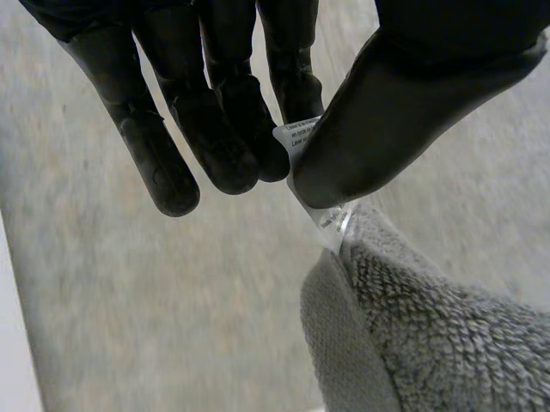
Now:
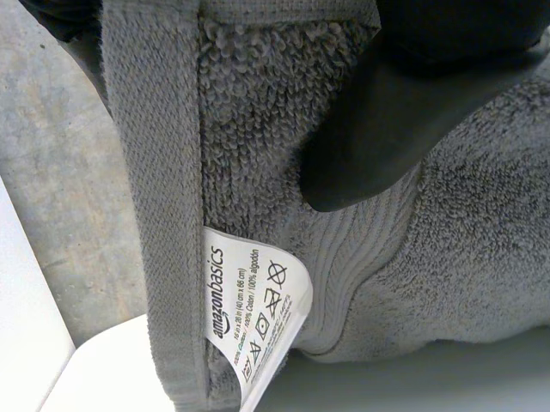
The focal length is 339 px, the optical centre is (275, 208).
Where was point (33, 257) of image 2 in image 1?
[37, 400]
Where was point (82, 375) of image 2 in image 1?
out of view
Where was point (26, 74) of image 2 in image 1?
[65, 192]
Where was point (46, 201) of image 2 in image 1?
[65, 329]
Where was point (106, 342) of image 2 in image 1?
out of view
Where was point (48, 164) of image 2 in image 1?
[73, 287]
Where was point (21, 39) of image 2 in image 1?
[66, 158]
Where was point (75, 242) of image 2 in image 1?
[89, 378]
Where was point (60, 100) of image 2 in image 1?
[95, 218]
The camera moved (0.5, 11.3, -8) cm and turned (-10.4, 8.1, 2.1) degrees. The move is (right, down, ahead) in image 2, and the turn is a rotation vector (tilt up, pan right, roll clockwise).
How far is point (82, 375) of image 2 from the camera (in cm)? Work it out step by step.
In image 1: out of view, so can't triangulate
Depth ≈ 43.3 cm
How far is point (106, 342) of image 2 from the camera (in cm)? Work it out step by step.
In image 1: out of view, so can't triangulate
Depth ≈ 51.6 cm
